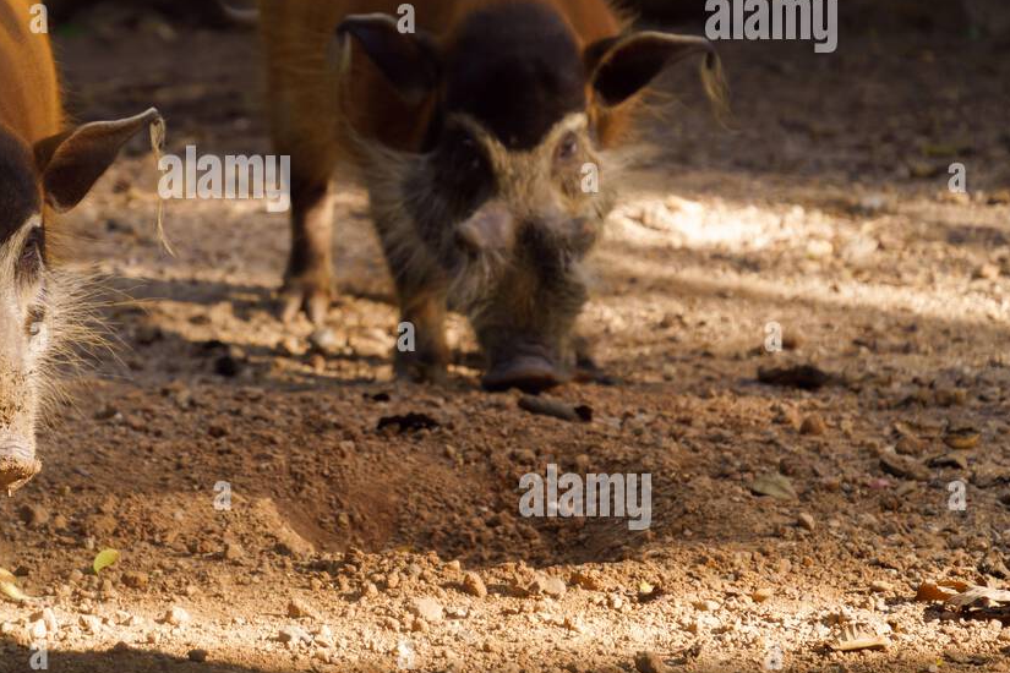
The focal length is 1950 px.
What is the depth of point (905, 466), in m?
5.383
